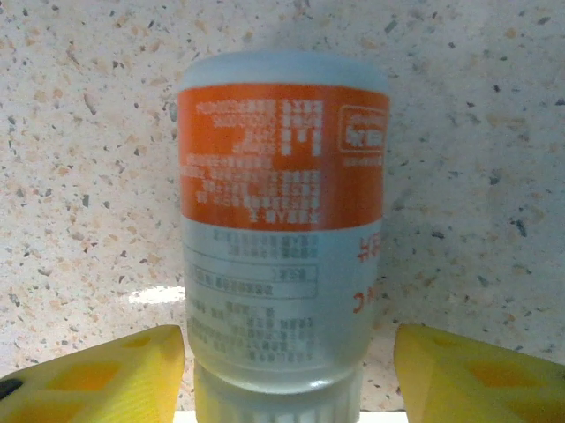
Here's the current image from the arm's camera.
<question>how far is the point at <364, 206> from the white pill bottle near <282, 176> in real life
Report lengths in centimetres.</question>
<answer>Approximately 1.7 centimetres.</answer>
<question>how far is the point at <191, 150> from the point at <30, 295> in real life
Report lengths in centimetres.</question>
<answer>Approximately 10.2 centimetres.</answer>
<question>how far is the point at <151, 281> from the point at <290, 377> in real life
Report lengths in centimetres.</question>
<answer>Approximately 6.6 centimetres.</answer>
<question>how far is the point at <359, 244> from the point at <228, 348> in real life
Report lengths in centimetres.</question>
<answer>Approximately 3.1 centimetres.</answer>
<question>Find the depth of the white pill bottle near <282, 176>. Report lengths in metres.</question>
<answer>Looks like 0.056 metres.</answer>
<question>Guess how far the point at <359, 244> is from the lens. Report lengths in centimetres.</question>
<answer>Approximately 6.3 centimetres.</answer>
